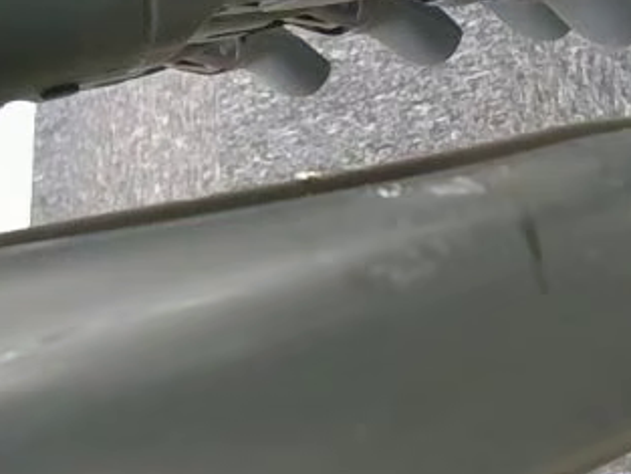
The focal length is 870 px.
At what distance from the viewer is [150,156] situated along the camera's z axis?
1056mm

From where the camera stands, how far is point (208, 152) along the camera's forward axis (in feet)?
3.20

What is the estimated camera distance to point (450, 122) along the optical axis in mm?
731

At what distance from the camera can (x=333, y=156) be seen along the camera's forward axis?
83.5cm

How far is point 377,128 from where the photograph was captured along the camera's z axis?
0.79 meters
